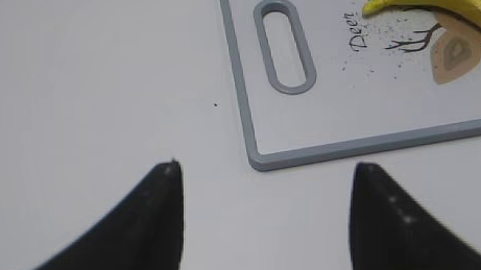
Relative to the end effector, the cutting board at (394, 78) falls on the right.
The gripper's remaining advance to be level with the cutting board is 28 centimetres.
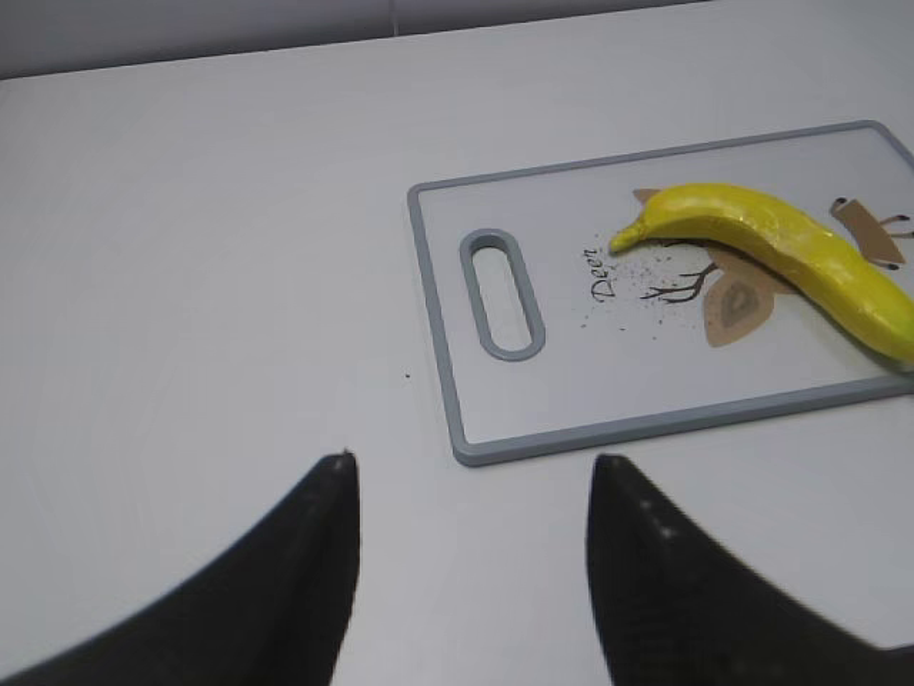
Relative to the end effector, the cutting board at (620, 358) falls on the right.
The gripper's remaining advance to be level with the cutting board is 27 centimetres.
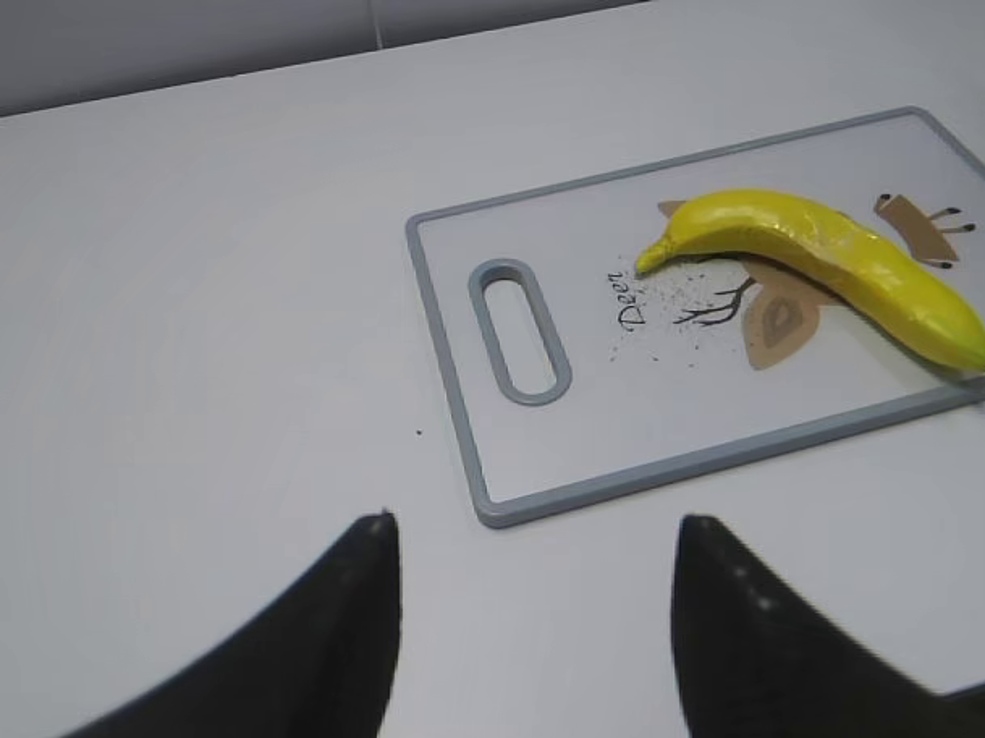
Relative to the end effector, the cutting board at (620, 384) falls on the right.
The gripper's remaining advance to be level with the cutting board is 28 centimetres.
